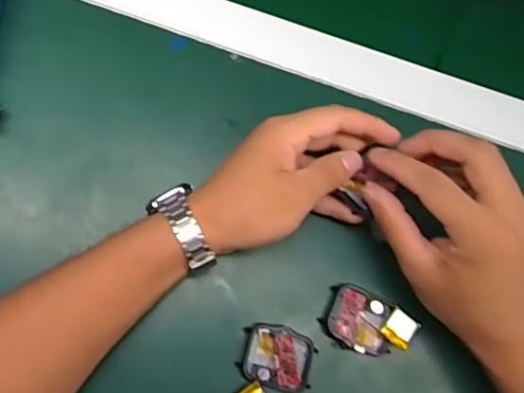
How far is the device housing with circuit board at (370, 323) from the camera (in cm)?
39.0
